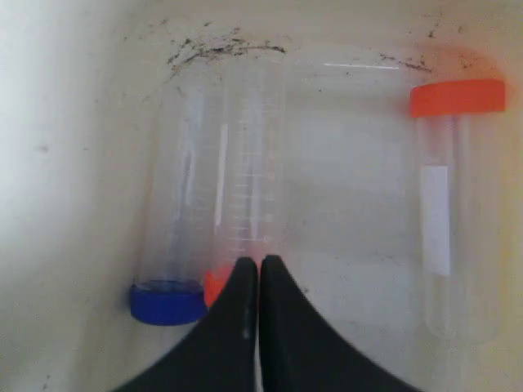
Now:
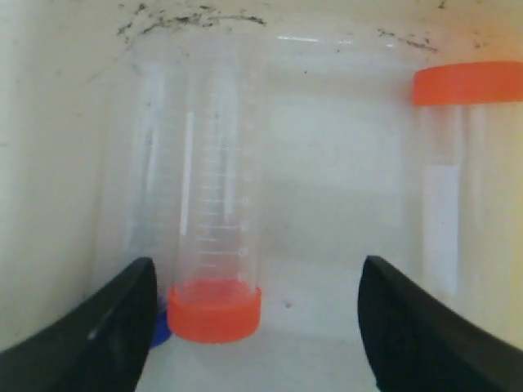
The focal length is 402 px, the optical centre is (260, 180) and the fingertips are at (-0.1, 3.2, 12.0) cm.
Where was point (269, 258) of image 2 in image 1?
[290, 248]
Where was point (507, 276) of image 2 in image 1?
[494, 261]
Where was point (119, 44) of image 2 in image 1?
[168, 70]
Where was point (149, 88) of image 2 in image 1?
[189, 107]
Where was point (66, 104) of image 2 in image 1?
[127, 118]
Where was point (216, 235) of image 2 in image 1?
[245, 226]
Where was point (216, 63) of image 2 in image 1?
[245, 84]
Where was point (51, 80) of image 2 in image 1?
[118, 100]
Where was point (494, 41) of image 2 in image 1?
[478, 63]
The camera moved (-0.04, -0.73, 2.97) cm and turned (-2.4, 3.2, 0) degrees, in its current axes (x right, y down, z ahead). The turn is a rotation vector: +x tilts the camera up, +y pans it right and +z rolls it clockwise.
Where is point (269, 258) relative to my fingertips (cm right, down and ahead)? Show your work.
In image 1: (290, 248)
Lens distortion: small
Corrected for the turn = (290, 248) rotated by (2.4, -3.2, 0) degrees = (267, 231)
Disparity in y = 231 - 258 = -27 px
Pixels from centre = 231 - 180 = 51 px
Depth = (focal length * move down - pixels from centre * move ahead) / disparity = (402 * (-0.73) - 51 * 2.97) / (-27) = (-293.46 - 151.47) / (-27) = -444.93 / (-27) = 16.5 cm
Right of the camera = (x - centre x) * depth / focal length = (269 - 260) * 16.5 / 402 = 0.4 cm
Down from the camera = (y - centre y) * depth / focal length = (258 - 180) * 16.5 / 402 = 3.2 cm
From the fingertips = (right, down, depth) - fingertips = (0.4, 3.2, 16.5) - (-0.1, 3.2, 12.0) = (0.5, 0.0, 4.5) cm
Between the fingers? no
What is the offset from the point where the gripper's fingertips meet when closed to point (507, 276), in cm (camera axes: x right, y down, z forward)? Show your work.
In image 1: (494, 261)
Lens distortion: small
Corrected for the turn = (494, 261) rotated by (2.4, -3.2, 0) degrees = (463, 241)
Disparity in x = 463 - 507 = -44 px
Pixels from centre = 463 - 260 = 203 px
Depth = (focal length * move right - pixels from centre * move ahead) / disparity = (402 * (-0.04) - 203 * 2.97) / (-44) = (-16.08 - 602.91) / (-44) = -618.99 / (-44) = 14.1 cm
Right of the camera = (x - centre x) * depth / focal length = (507 - 260) * 14.1 / 402 = 8.7 cm
Down from the camera = (y - centre y) * depth / focal length = (276 - 180) * 14.1 / 402 = 3.4 cm
From the fingertips = (right, down, depth) - fingertips = (8.7, 3.4, 14.1) - (-0.1, 3.2, 12.0) = (8.8, 0.2, 2.1) cm
Between the fingers? no
